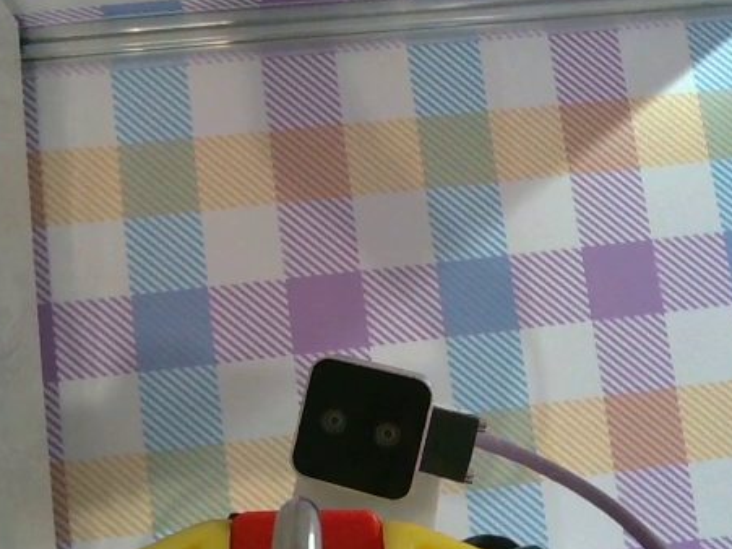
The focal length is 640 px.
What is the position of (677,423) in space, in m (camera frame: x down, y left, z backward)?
(0.174, -0.362, -0.769)

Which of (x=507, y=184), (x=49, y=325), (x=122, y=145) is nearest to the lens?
(x=49, y=325)

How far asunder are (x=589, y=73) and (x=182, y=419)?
0.64 meters

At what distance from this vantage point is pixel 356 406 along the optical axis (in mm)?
208

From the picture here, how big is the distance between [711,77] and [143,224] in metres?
0.72

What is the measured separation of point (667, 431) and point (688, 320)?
0.437 feet

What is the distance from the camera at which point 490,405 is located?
0.74m

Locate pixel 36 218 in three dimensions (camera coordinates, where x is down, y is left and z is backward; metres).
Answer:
(-0.064, 0.374, -0.694)

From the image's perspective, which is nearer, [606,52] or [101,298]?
[101,298]

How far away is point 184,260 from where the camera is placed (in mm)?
715

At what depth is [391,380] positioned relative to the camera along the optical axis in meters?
0.21

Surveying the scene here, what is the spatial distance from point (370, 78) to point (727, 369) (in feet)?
1.79

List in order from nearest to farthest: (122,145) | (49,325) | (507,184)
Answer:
1. (49,325)
2. (122,145)
3. (507,184)

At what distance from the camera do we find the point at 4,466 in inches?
18.58

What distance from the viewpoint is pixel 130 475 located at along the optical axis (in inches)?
26.19

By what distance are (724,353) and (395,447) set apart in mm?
716

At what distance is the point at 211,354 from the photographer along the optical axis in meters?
0.70

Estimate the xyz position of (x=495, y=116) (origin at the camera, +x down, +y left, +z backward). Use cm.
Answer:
(-18.9, -15.4, -79.9)

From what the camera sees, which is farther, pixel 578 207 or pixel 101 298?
pixel 578 207

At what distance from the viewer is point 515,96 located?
2.648 feet

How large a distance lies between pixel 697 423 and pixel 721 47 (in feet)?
1.53

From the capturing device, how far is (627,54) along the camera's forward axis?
2.745 ft

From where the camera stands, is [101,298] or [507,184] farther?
[507,184]
